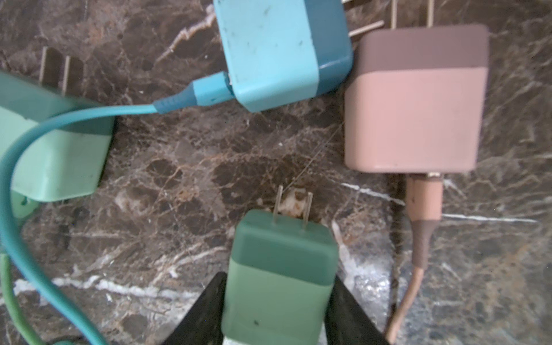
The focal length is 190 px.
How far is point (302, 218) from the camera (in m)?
0.097
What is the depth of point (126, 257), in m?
0.108
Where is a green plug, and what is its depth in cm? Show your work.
Location: (284, 259)
Edges: (230, 258), (334, 279)
Apparent size = √((334 − 230)² + (279 − 258)²) = 106 px
True size ≈ 4.0 cm
Depth = focal length × true size ÷ apparent size = 190 × 4.0 ÷ 106 = 7.2 cm
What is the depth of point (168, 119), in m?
0.101
